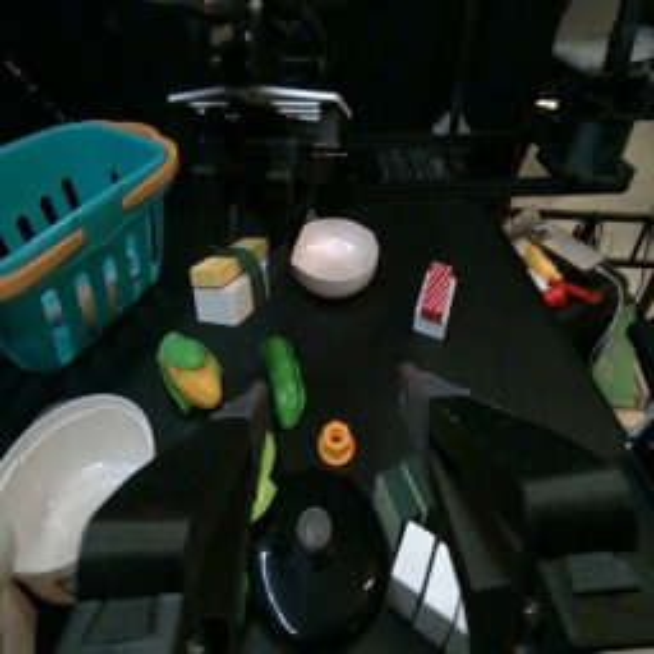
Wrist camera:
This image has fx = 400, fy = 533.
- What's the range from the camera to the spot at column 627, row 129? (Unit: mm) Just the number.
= 661
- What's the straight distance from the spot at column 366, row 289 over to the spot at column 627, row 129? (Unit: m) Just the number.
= 0.516
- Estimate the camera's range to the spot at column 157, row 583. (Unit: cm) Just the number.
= 6.9
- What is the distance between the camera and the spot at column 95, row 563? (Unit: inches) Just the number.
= 2.7
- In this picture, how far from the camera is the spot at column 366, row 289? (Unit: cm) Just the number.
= 52.1
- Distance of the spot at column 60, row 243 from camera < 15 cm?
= nope
